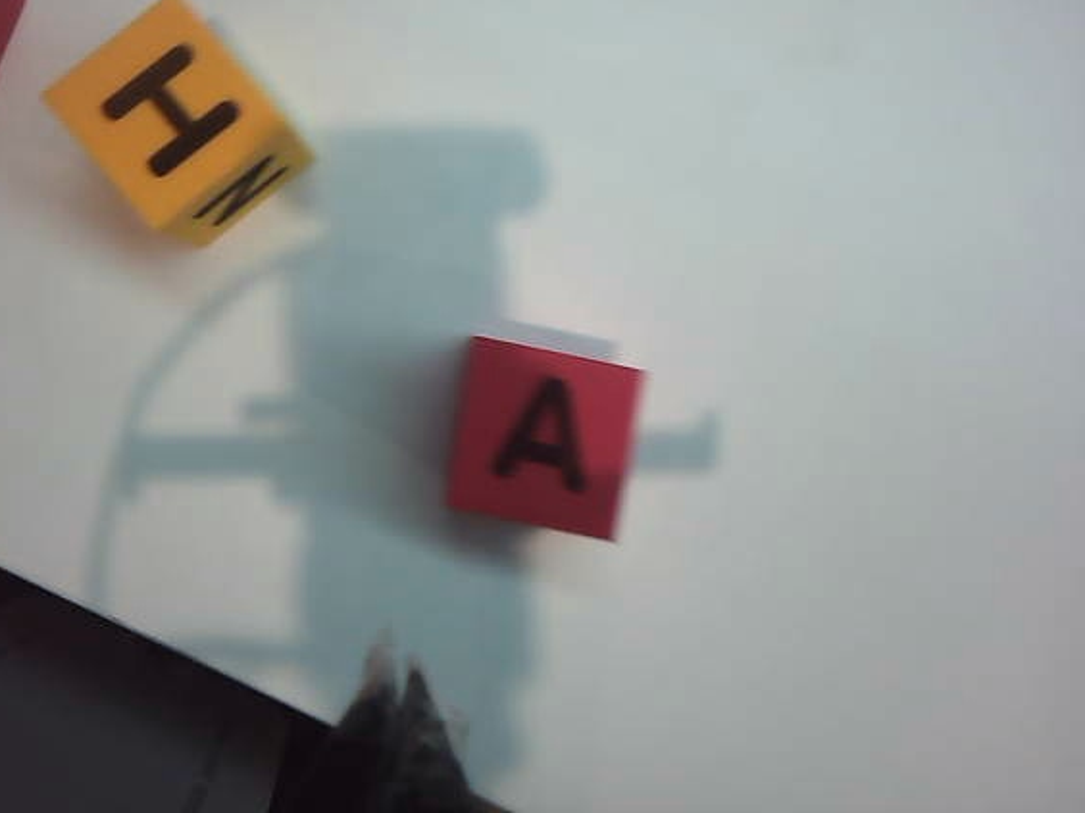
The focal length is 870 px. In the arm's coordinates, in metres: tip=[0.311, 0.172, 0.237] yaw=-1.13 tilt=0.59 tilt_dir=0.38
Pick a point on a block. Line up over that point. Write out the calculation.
Block: pixel (545, 439)
Where the gripper would land: (437, 476)
Offset right in the image ~ 0.031 m
Offset up in the image ~ 0.017 m
Image right, in the arm's axes = (cos(yaw), sin(yaw)) = (cos(-1.13), sin(-1.13)) = (0.427, -0.904)
Image up, in the arm's axes = (-sin(yaw), cos(yaw)) = (0.904, 0.427)
Move = offset right * image right + offset up * image up = 0.031 * (0.427, -0.904) + 0.017 * (0.904, 0.427) = (0.029, -0.021) m
New position = tip + move = (0.311, 0.172) + (0.029, -0.021) = (0.340, 0.151) m
Distance to move = sqrt(0.029**2 + (-0.021)**2) = 0.036 m
Lined up before the move (within 0.02 m)? 0.036 >= 0.02, so no
